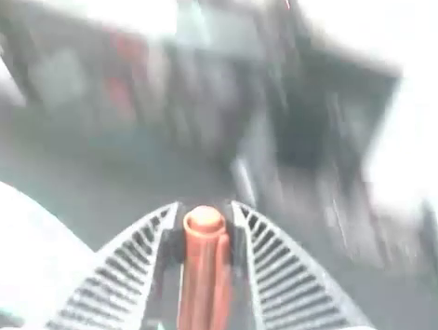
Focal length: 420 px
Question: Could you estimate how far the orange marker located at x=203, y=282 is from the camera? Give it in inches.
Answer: 5.1 inches.

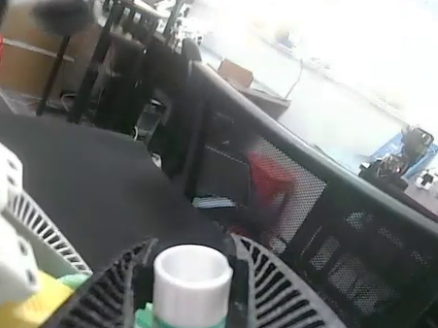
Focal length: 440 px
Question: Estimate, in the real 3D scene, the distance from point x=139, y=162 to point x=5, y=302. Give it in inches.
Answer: 24.2 inches.

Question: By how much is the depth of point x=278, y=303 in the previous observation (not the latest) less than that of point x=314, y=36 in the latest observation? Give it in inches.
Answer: 87.2 inches.

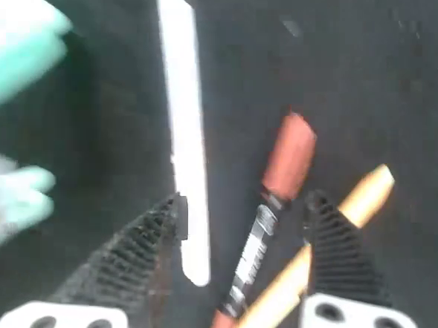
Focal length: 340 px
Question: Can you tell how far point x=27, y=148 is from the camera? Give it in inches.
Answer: 6.9 inches.

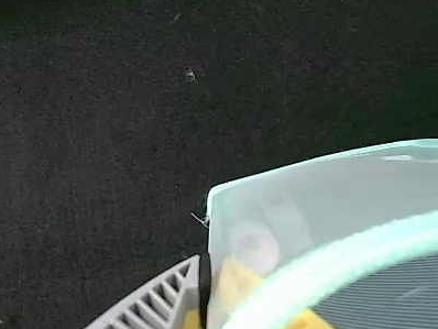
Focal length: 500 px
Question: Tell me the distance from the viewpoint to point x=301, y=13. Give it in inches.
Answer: 10.9 inches.

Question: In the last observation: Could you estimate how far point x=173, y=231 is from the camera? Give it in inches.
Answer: 10.0 inches.

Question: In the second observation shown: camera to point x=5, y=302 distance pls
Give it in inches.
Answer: 4.7 inches.

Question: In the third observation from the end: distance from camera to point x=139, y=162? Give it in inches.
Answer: 28.7 inches.

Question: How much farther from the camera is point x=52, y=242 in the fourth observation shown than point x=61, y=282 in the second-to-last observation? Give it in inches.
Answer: 2.8 inches.

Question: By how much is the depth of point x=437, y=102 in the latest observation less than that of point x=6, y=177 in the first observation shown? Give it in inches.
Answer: 10.0 inches.

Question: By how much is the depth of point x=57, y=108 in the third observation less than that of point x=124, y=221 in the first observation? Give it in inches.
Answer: 12.1 inches.

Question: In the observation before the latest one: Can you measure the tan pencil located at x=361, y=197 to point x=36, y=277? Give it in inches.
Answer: 7.4 inches.

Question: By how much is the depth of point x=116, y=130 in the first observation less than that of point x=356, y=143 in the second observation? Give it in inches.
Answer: 60.2 inches.

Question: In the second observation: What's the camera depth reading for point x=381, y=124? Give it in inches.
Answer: 81.9 inches.

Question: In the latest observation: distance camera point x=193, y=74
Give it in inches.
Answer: 10.8 inches.

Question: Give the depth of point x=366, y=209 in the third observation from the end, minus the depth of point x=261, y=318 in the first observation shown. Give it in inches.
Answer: 20.6 inches.

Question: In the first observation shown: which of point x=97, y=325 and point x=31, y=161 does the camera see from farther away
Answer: Point x=31, y=161.

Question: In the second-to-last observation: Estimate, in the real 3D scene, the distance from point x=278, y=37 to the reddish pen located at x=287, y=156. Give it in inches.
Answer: 2.5 inches.

